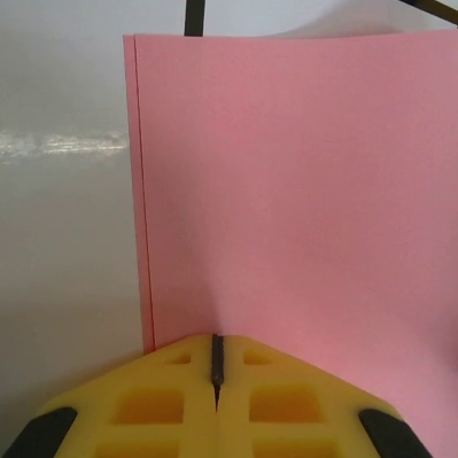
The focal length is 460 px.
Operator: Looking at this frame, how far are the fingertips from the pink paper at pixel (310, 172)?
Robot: I'd put it at 0.044 m.
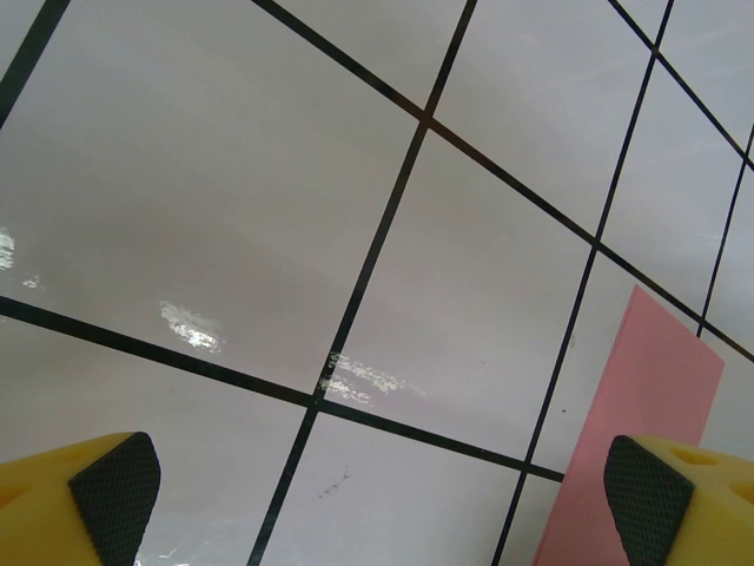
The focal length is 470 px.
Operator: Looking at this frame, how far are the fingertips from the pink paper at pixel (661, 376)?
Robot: I'd put it at 0.200 m.
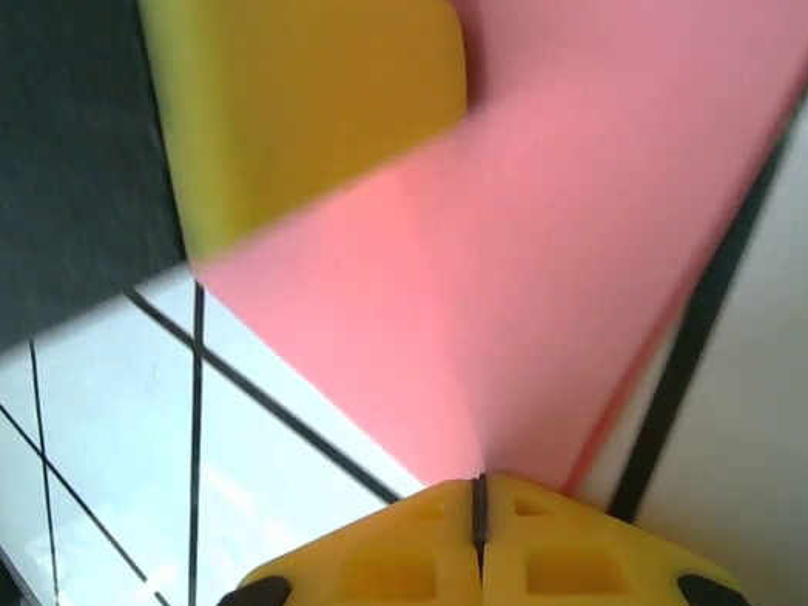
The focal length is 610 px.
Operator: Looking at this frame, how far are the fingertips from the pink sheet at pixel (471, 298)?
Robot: I'd put it at 0.033 m.
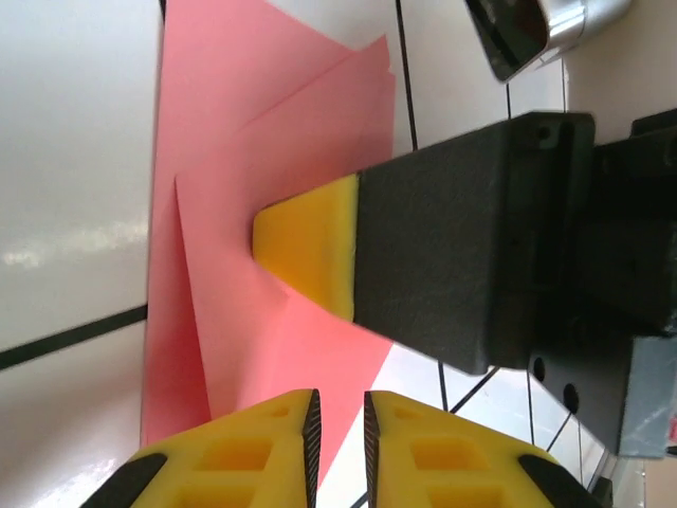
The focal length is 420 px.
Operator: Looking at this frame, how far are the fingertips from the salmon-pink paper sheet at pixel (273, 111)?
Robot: I'd put it at 0.088 m.
